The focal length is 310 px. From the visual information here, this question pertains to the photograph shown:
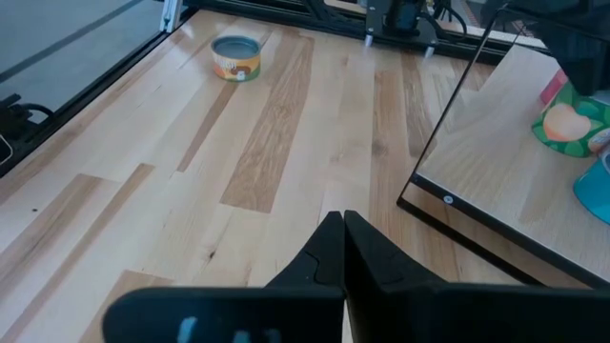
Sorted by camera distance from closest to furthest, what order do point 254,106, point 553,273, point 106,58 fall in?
point 553,273, point 254,106, point 106,58

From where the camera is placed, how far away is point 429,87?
463 mm

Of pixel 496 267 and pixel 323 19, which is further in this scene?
pixel 323 19

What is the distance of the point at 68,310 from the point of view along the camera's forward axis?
7.94 inches

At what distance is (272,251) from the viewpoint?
24.8cm

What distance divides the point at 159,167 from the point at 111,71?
0.193 m

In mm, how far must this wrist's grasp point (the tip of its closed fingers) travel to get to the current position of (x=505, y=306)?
76

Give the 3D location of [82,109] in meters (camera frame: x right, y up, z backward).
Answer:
(-0.254, 0.071, -0.339)

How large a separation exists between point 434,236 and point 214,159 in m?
0.223

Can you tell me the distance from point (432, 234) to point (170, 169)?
0.254m

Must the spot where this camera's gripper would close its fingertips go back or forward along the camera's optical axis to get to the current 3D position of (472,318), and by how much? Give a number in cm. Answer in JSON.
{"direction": "back", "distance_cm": 7.4}

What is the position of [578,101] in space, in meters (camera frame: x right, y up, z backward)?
(0.254, 0.068, -0.288)

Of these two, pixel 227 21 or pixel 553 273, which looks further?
pixel 227 21

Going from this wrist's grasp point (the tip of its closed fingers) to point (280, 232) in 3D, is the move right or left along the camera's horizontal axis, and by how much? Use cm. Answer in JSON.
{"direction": "left", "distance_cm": 3.5}

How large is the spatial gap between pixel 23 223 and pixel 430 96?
476mm

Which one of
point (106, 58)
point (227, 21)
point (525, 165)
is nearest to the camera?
point (525, 165)

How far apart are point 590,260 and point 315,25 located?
0.503 metres

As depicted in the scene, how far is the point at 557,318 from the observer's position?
0.113 ft

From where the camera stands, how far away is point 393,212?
29.1cm

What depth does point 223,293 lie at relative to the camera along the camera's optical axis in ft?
0.112

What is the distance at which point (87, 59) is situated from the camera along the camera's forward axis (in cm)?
40.5

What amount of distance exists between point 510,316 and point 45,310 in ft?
0.880

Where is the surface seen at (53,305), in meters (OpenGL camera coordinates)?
(-0.171, -0.088, -0.203)

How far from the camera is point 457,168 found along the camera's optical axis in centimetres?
27.6

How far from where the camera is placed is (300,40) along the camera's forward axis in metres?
0.521

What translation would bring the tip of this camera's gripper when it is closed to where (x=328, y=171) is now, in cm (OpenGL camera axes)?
(0.8, 2.1, -20.9)

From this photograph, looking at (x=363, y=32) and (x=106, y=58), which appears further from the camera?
(x=363, y=32)
